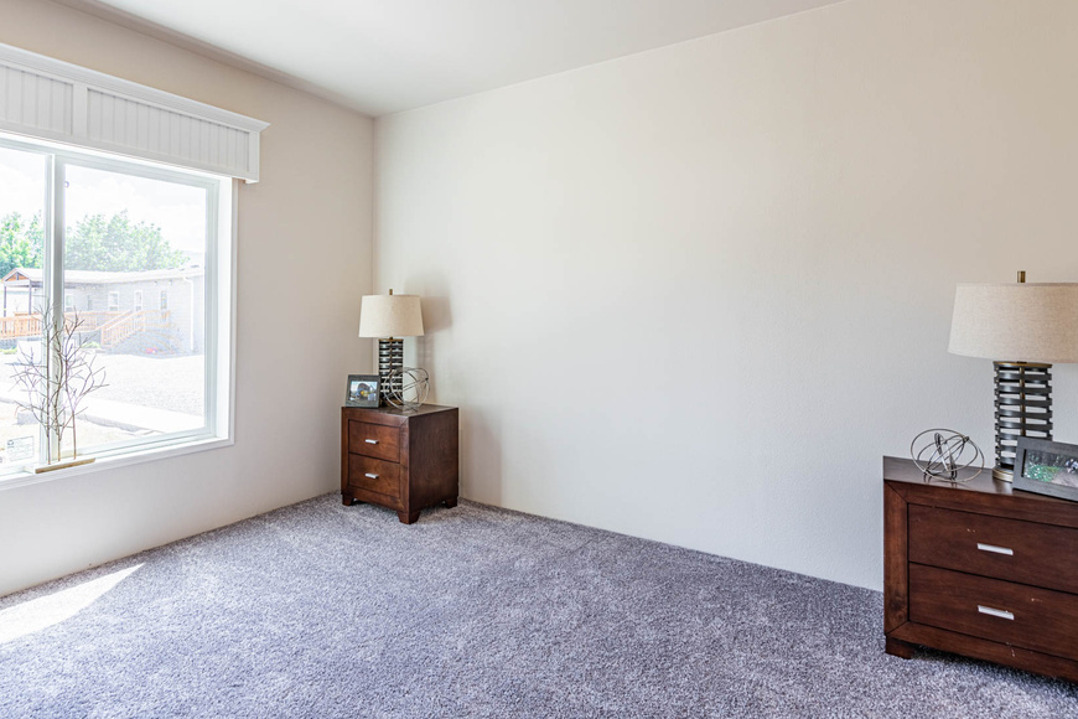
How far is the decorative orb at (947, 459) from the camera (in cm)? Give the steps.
Opposite edges: (911, 456), (984, 456)
True span: about 29.8 cm
Apparent span = 984 - 911 = 73 px
Focal length: about 600 px
Distance from the camera = focal length * true span / apparent span = 600 * 29.8 / 73 = 244.9 cm
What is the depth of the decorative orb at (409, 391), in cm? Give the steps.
Opposite edges: (382, 388), (430, 388)
True span: about 32.0 cm
Apparent span = 430 - 382 = 48 px
Distance from the camera = focal length * true span / apparent span = 600 * 32.0 / 48 = 400.0 cm
